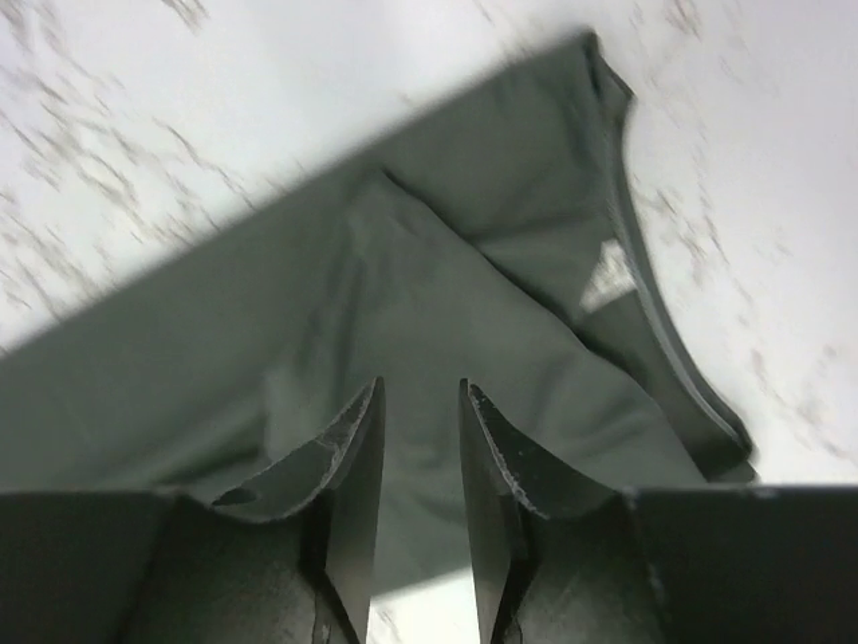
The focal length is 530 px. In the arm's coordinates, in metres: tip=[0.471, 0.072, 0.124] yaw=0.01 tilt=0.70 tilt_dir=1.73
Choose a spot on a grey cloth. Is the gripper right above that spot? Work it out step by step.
Grey cloth: pixel (431, 264)
Where the gripper would land: (451, 327)
Error right in the image ≈ -0.010 m
Error up in the image ≈ 0.031 m
Image right, in the arm's axes = (cos(yaw), sin(yaw)) = (cos(0.01), sin(0.01)) = (1.000, 0.010)
Image up, in the arm's axes = (-sin(yaw), cos(yaw)) = (-0.010, 1.000)
Move = error right × image right + error up × image up = -0.010 × (1.000, 0.010) + 0.031 × (-0.010, 1.000) = (-0.010, 0.031) m
Goal = tip + move = (0.471, 0.072) + (-0.010, 0.031) = (0.461, 0.103) m
Length of the move = √((-0.010)² + 0.031²) = 0.033 m
Lined up (within 0.02 m)? 0.033 ≥ 0.02, so no
